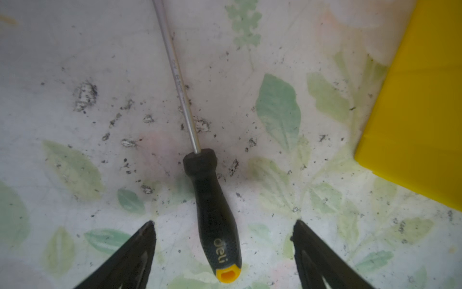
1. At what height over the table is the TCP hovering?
3.0 cm
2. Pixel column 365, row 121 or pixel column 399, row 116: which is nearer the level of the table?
pixel column 365, row 121
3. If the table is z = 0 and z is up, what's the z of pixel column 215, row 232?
1.8 cm
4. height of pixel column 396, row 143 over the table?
2.6 cm
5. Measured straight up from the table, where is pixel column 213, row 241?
1.9 cm
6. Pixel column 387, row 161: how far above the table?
2.5 cm
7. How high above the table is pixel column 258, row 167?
0.0 cm
